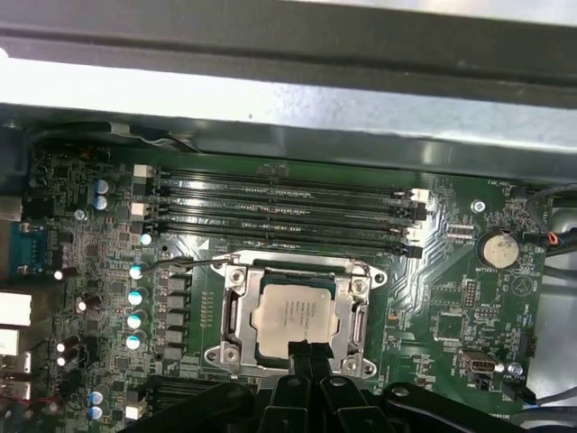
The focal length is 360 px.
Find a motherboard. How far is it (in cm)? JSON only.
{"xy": [185, 265], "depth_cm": 20.7}
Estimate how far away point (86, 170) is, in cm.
20.9
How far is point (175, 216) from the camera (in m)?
0.207
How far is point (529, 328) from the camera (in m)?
0.214
